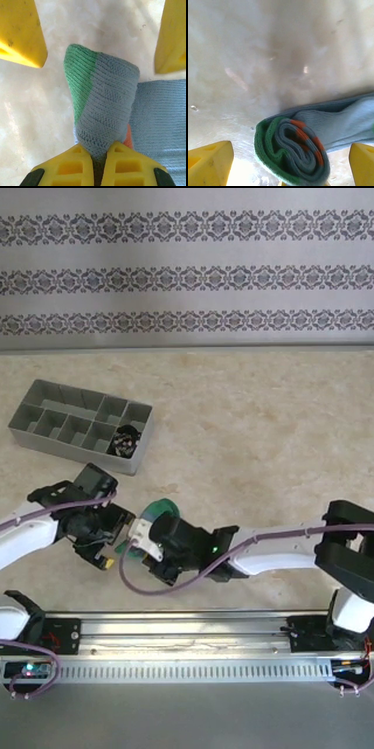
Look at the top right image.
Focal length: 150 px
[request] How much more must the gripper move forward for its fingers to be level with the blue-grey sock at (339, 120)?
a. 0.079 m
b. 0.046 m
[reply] b.
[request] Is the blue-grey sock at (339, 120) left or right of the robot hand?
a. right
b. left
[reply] a.
